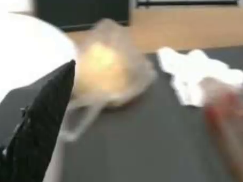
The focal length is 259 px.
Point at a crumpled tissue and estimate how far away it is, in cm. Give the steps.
Pixel: (196, 73)
Edge pixels: (199, 107), (203, 51)
Size in pixels = √((203 − 199)² + (107 − 51)²) = 56 px
Real size ≈ 8.6 cm
Distance from the camera = focal length × real size / size in pixels = 259 × 8.6 / 56 = 39.8 cm
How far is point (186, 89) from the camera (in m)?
0.36
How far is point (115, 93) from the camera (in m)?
0.31
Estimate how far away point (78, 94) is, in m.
0.31
